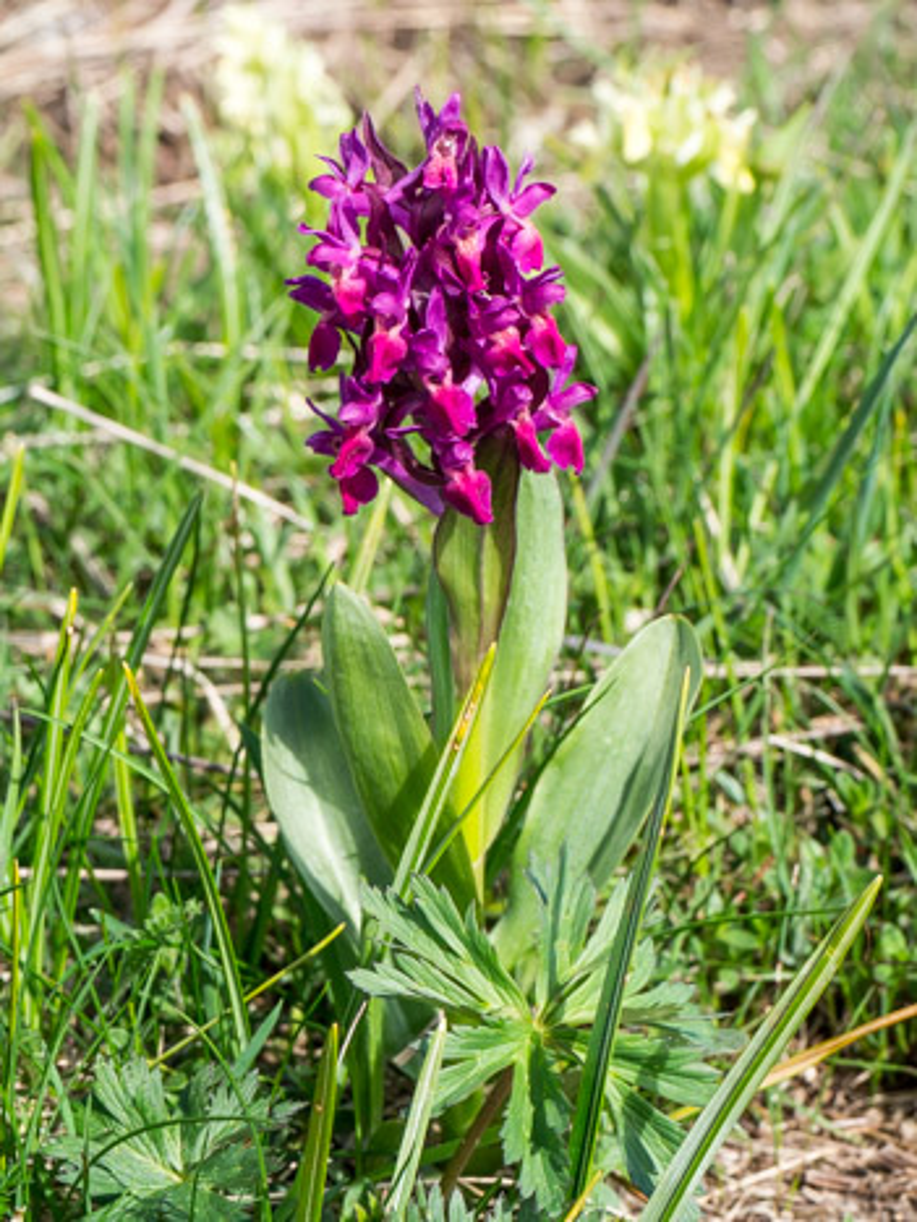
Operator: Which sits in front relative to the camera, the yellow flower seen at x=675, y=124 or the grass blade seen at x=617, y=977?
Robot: The grass blade is closest.
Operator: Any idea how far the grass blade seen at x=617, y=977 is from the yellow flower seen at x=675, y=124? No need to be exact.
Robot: Just about 37 cm.
